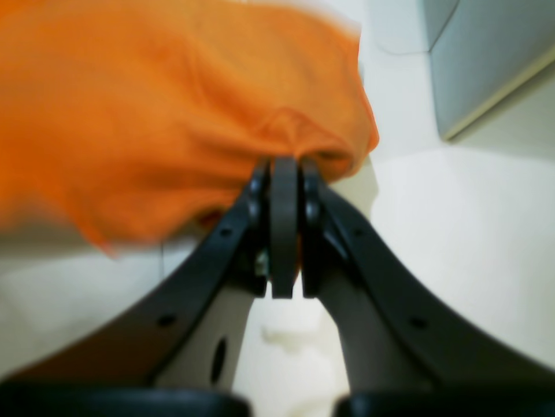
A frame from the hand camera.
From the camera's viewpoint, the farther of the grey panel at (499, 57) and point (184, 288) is the grey panel at (499, 57).
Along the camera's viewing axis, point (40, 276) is 322 millimeters out.
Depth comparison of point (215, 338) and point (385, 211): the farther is point (385, 211).
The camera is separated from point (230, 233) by 85 millimeters.
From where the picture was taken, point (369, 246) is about 78 millimeters away.
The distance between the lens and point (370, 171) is 325 millimeters.
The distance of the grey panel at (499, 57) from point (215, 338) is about 256 millimeters.
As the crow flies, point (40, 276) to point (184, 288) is 337 millimeters.
